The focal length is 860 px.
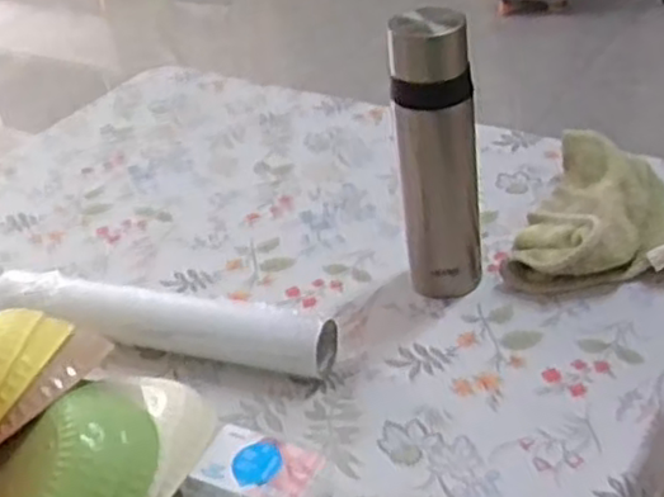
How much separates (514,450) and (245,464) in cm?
18.7

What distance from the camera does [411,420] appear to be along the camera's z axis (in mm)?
639

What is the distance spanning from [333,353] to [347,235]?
0.582 feet

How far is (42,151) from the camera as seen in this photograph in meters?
1.063

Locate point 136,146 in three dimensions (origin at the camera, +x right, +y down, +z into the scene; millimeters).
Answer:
(-235, -123, 1050)

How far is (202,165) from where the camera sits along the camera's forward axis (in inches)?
39.17

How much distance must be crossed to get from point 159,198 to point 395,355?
0.373 metres

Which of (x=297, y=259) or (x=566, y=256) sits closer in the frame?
(x=566, y=256)

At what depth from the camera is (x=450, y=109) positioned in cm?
66.2

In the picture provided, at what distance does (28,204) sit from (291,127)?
0.311 m

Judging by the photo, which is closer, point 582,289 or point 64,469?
point 64,469

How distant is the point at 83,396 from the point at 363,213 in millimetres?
383

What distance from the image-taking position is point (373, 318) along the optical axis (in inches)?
28.78

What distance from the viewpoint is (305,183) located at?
93.4 cm

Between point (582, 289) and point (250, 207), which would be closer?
point (582, 289)

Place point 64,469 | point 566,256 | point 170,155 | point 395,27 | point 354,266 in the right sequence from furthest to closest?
point 170,155, point 354,266, point 566,256, point 395,27, point 64,469

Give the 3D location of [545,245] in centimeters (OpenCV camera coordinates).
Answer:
(19.1, -0.3, 76.4)

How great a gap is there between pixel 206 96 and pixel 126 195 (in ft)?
0.802

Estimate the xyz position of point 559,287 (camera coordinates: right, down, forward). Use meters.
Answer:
(0.195, 0.033, 0.734)

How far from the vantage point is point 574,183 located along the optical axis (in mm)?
853

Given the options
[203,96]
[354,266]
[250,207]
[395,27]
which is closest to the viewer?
[395,27]

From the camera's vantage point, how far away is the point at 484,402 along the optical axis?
2.102ft

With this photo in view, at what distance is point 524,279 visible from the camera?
74.3cm
